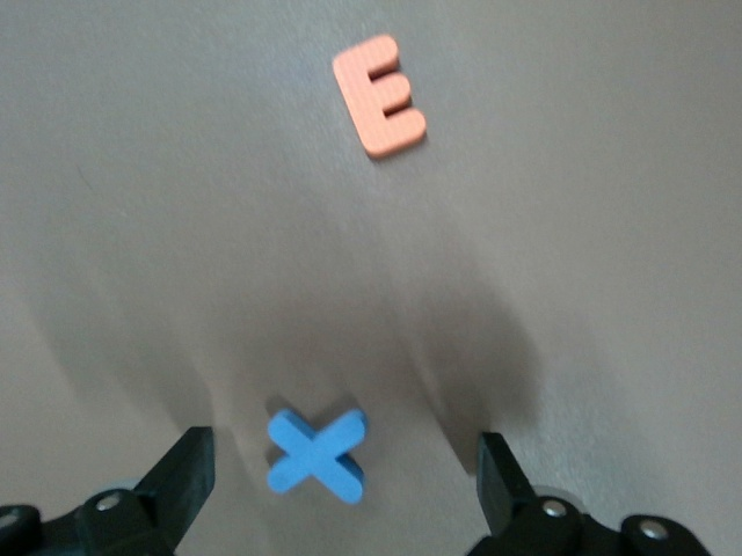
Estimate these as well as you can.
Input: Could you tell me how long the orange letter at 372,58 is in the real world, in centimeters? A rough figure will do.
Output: 3
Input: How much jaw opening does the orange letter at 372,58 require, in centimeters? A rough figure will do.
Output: 2
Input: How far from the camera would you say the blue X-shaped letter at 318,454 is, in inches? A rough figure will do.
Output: 6
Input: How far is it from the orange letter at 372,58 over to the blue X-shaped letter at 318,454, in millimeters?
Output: 125
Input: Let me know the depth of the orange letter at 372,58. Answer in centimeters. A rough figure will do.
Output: 13
